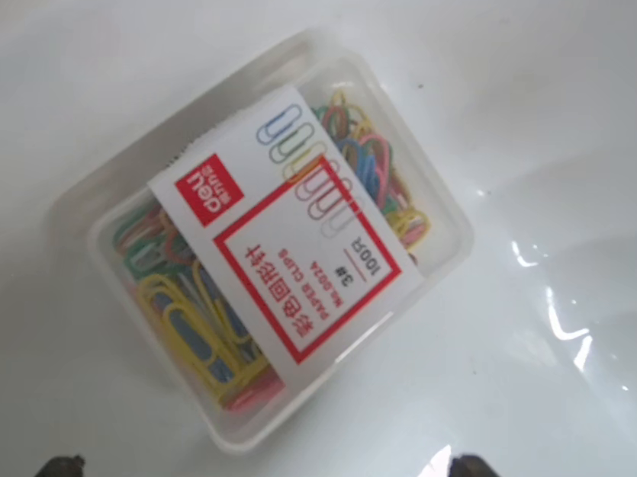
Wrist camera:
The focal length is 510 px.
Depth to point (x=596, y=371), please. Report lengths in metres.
Roughly 0.153 m from the viewpoint.

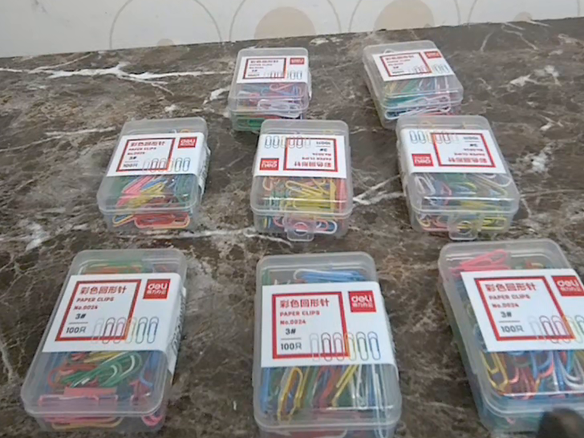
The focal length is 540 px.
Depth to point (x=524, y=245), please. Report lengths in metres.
Roughly 0.244 m from the viewpoint.

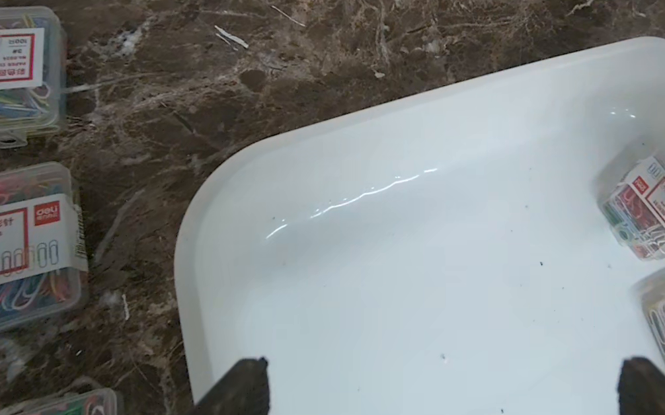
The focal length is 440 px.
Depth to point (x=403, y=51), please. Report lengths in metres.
Roughly 0.325 m from the viewpoint.

